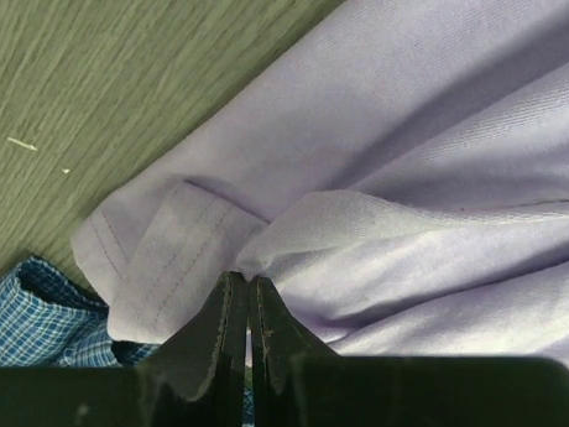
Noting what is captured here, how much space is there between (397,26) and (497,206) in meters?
0.07

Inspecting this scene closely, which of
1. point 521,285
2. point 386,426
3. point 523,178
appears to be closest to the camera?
point 386,426

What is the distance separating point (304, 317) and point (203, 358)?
137 millimetres

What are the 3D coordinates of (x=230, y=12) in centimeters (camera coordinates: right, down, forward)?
(-1.5, -5.4, 13.1)

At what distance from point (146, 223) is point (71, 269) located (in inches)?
2.70

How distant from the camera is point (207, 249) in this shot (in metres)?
0.17

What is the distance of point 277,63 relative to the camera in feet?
0.45

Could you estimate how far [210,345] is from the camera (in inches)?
3.34

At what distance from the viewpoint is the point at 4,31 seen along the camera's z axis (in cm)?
14.3

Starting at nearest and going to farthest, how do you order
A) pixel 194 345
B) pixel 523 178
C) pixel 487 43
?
pixel 194 345
pixel 487 43
pixel 523 178

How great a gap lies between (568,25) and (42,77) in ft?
0.49

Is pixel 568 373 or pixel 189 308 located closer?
pixel 568 373

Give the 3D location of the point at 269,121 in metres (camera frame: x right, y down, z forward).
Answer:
(-0.005, -0.028, 0.149)

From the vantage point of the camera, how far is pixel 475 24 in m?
0.12

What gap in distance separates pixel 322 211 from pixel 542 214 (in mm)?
67

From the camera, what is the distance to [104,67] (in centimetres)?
14.7

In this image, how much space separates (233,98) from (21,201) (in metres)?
0.11

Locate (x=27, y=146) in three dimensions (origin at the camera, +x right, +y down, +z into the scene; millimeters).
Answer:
(-95, -25, 175)

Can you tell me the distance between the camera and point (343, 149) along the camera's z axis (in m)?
0.15

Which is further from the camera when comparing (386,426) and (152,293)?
(152,293)

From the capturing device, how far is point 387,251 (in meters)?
0.18

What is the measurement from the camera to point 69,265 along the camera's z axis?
0.22 metres

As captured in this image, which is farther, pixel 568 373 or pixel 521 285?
pixel 521 285
